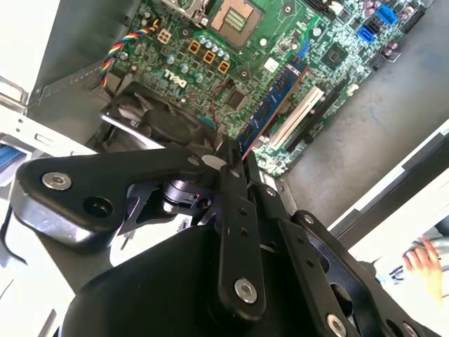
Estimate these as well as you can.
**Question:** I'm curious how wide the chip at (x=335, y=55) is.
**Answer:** 0.8 inches

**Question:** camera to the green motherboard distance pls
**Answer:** 11.4 inches

